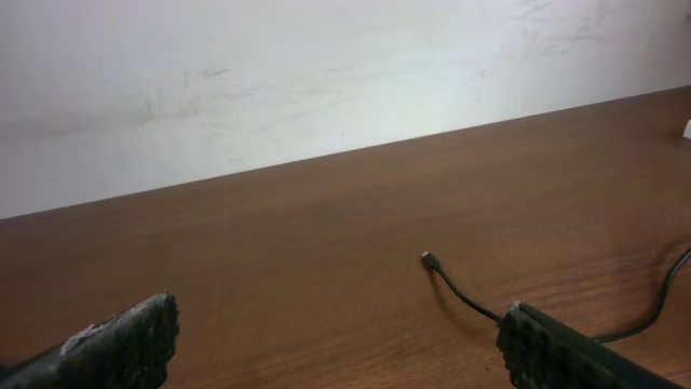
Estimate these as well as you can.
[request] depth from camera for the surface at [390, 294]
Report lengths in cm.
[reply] Roughly 32.8 cm
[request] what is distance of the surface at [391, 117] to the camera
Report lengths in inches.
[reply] Roughly 24.6 in
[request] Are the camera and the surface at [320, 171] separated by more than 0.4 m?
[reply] Yes
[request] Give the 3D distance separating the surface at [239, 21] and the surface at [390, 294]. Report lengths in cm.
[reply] Roughly 43.7 cm
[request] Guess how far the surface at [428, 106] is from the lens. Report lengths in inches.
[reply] Roughly 24.8 in
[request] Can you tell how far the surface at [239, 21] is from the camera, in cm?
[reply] Roughly 50.8 cm
